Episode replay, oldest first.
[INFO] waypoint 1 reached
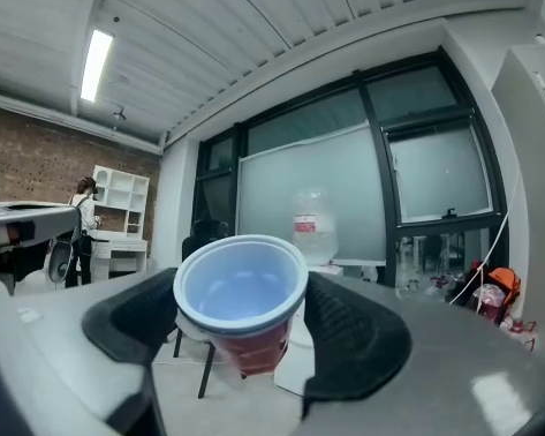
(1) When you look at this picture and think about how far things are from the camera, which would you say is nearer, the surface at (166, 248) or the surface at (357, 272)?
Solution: the surface at (357, 272)
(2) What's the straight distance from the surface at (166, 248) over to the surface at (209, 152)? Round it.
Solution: 6ft
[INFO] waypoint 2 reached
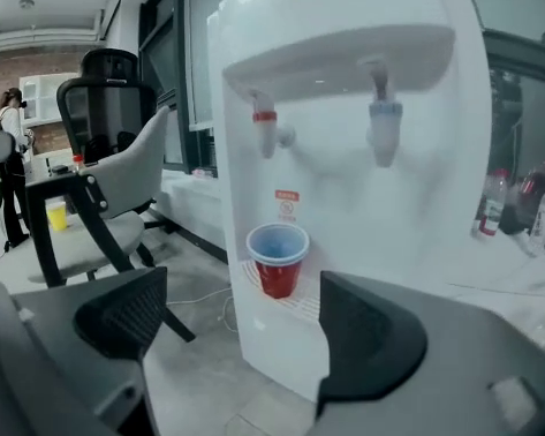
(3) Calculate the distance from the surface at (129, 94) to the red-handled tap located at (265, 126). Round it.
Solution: 3ft
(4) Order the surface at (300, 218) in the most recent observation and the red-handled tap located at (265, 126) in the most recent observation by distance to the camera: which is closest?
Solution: the red-handled tap located at (265, 126) in the most recent observation
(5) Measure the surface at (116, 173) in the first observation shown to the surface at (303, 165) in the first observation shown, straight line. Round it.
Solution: 10ft
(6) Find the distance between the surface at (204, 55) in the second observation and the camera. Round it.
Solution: 3ft
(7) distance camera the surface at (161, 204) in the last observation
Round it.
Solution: 4ft
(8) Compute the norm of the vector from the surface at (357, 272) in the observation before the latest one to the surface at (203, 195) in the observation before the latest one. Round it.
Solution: 8ft
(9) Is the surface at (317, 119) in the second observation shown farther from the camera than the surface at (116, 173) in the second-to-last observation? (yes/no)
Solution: no
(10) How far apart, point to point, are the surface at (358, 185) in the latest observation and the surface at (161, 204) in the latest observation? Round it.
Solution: 5ft
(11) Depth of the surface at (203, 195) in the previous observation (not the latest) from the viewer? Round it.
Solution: 9ft
